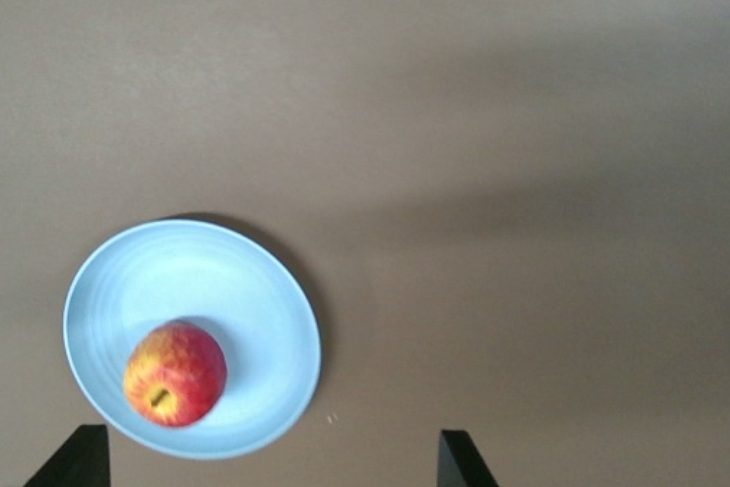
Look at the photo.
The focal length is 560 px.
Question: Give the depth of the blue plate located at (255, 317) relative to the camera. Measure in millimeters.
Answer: 435mm

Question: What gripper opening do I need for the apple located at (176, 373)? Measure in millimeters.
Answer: 73mm

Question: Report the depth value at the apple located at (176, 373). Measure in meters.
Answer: 0.386m

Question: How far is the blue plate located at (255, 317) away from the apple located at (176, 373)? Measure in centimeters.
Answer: 7.8cm

